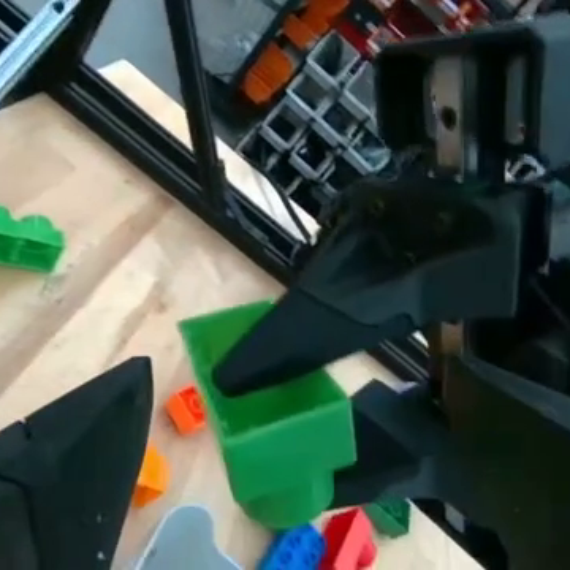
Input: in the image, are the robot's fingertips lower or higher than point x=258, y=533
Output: higher
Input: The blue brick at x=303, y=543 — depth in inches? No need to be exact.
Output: about 15 inches
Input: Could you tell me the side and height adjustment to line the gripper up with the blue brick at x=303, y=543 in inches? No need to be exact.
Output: right by 1 inch / down by 10 inches
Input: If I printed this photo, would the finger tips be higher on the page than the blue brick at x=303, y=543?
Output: yes
